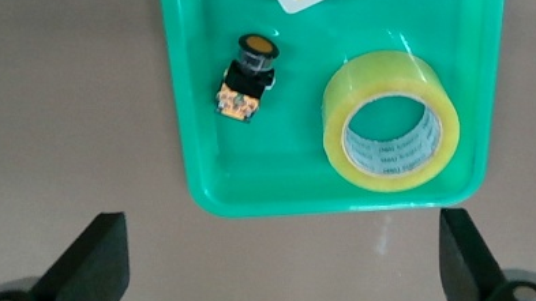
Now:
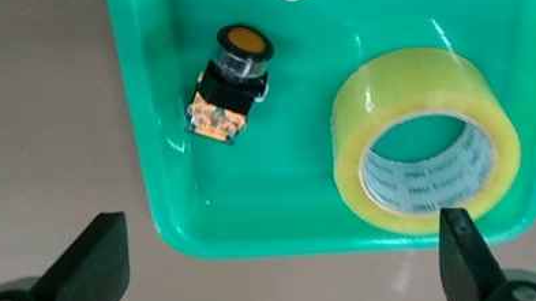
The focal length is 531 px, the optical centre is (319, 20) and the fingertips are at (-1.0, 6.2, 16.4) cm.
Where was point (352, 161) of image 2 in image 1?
[336, 133]
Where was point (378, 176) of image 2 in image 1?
[358, 149]
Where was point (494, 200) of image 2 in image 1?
[443, 163]
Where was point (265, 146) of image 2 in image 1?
[273, 126]
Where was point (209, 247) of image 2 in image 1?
[231, 207]
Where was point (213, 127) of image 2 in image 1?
[235, 109]
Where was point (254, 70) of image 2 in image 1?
[265, 65]
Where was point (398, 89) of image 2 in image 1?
[368, 76]
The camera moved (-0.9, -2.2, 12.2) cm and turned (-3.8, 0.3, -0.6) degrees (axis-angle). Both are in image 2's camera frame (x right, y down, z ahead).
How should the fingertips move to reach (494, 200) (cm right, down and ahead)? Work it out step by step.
In image 1: (443, 163)
Lens distortion: small
Corrected for the turn = (443, 163) rotated by (3.8, -0.3, 0.6) degrees = (437, 127)
Disparity in y = 127 - 200 = -73 px
Pixels from centre = 127 - 20 = 107 px
Depth = (focal length * move down - pixels from centre * move ahead) / disparity = (531 * (-2.2) - 107 * 12.2) / (-73) = (-1168.2 - 1305.4) / (-73) = -2473.6 / (-73) = 33.9 cm
Right of the camera = (x - centre x) * depth / focal length = (494 - 319) * 33.9 / 531 = 11.2 cm
Down from the camera = (y - centre y) * depth / focal length = (200 - 20) * 33.9 / 531 = 11.5 cm
Offset = (right, down, depth) - fingertips = (11.2, 11.5, 33.9) - (-1.0, 6.2, 16.4) = (12.2, 5.3, 17.5) cm
If I closed now, would that point be between the fingertips? no
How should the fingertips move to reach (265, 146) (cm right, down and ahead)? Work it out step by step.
In image 1: (273, 126)
Lens distortion: small
Corrected for the turn = (273, 126) rotated by (3.8, -0.3, 0.6) degrees = (270, 89)
Disparity in y = 89 - 146 = -57 px
Pixels from centre = 89 - 20 = 69 px
Depth = (focal length * move down - pixels from centre * move ahead) / disparity = (531 * (-2.2) - 69 * 12.2) / (-57) = (-1168.2 - 841.8) / (-57) = -2010 / (-57) = 35.3 cm
Right of the camera = (x - centre x) * depth / focal length = (265 - 319) * 35.3 / 531 = -3.6 cm
Down from the camera = (y - centre y) * depth / focal length = (146 - 20) * 35.3 / 531 = 8.4 cm
Offset = (right, down, depth) - fingertips = (-3.6, 8.4, 35.3) - (-1.0, 6.2, 16.4) = (-2.6, 2.2, 18.9) cm
If I closed now, would that point be between the fingertips? no
